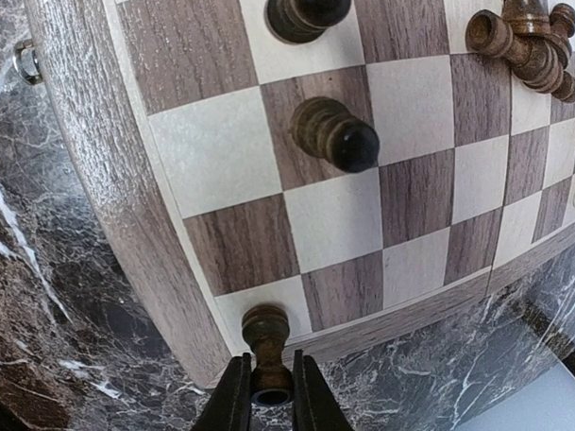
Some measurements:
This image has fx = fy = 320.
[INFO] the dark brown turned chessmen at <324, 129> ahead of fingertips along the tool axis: 0.2 inches
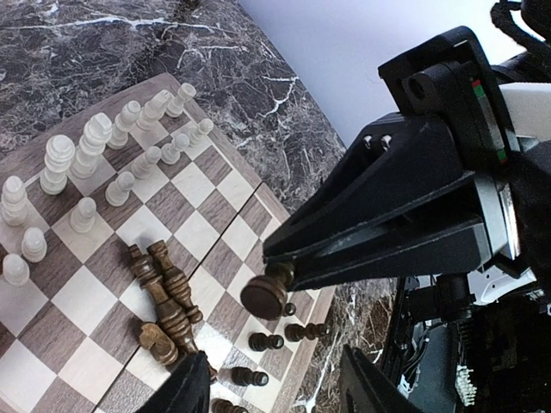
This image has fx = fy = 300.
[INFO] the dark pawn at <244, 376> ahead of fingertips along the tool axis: 2.4 inches
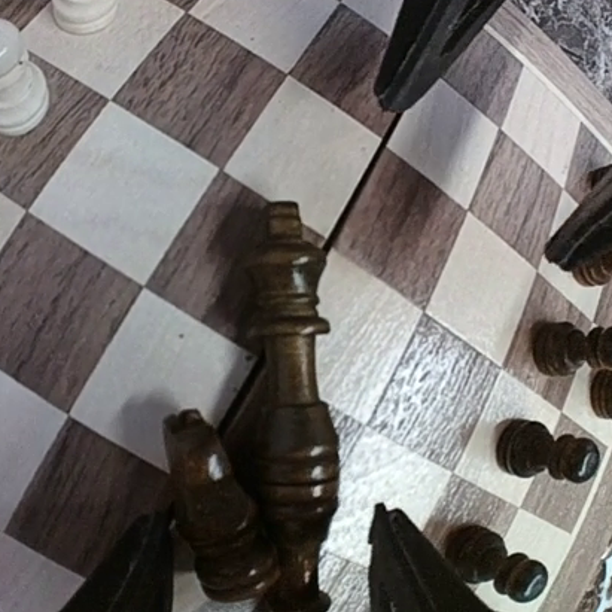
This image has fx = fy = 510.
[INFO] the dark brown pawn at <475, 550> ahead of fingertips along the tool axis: 0.3 inches
